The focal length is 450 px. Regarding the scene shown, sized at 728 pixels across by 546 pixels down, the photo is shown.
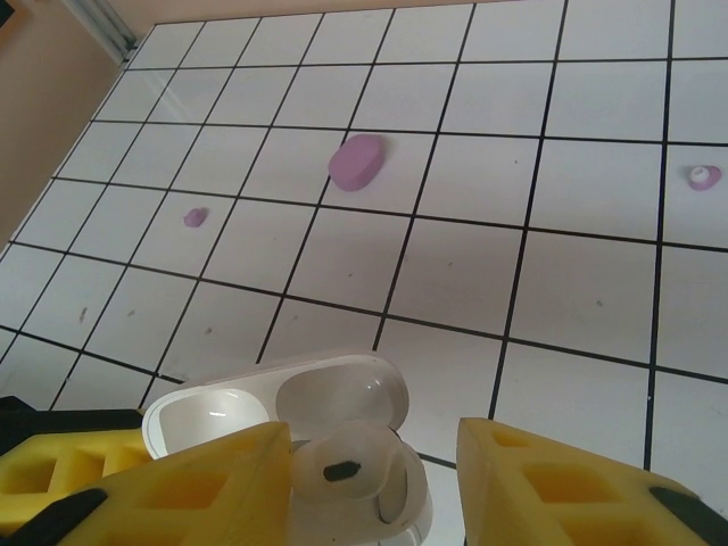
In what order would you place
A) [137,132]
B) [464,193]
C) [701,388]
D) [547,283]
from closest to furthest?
[701,388] → [547,283] → [464,193] → [137,132]

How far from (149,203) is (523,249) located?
417mm

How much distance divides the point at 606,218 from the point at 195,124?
48.2 centimetres

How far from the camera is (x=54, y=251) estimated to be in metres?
0.532

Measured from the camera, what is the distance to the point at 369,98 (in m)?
0.501

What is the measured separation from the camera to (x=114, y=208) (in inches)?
21.10

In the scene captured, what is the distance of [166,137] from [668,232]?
556 millimetres

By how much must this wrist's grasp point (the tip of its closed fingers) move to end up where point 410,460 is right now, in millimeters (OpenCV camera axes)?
(8, 5, 4)

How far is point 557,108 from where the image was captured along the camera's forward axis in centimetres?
42.7

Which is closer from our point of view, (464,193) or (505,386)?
(505,386)

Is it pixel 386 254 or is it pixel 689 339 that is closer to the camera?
pixel 689 339

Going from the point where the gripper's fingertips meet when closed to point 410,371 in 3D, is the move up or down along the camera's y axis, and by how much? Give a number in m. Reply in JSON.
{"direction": "down", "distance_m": 0.039}

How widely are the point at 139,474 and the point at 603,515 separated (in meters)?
0.066

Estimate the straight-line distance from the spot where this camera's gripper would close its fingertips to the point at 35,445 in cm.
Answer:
8.3

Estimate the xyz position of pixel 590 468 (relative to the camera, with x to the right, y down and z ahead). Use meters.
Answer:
(0.035, 0.029, 0.068)

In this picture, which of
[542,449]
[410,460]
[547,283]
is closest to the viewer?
[542,449]

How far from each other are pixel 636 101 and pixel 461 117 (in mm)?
158

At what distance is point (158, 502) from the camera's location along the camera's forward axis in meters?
0.068

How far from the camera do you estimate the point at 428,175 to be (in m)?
0.433

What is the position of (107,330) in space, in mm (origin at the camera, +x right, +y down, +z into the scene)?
(-262, 54, 456)

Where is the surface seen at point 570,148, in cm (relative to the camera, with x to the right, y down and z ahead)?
(18.7, -11.7, 40.4)

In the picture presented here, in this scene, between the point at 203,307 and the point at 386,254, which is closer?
the point at 386,254

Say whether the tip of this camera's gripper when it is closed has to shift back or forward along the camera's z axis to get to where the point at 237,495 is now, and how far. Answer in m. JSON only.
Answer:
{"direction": "back", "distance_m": 0.030}

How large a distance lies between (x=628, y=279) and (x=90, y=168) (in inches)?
24.71

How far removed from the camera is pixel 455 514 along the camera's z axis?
0.995 ft

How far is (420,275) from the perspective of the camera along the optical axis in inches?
15.31

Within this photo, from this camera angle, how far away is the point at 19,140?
623 millimetres
